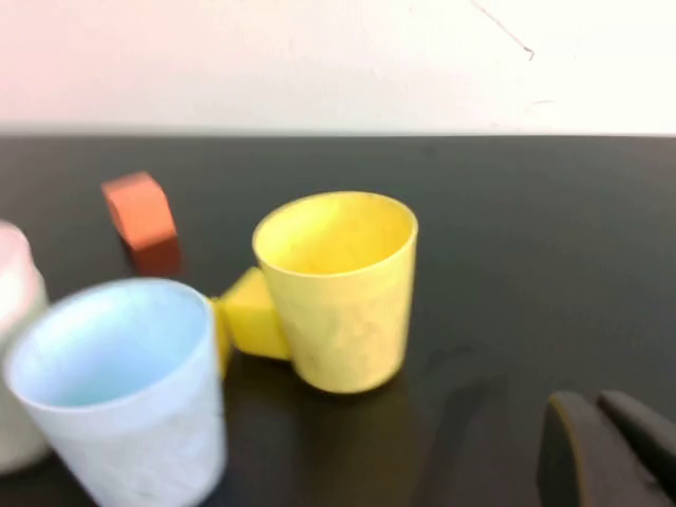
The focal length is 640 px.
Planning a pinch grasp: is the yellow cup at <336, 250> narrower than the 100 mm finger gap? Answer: Yes
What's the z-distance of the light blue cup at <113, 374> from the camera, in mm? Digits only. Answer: 277
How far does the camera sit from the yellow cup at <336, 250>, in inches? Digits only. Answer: 13
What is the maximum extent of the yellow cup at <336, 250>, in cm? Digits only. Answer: 10
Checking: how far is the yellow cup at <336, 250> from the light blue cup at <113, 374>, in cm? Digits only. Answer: 13
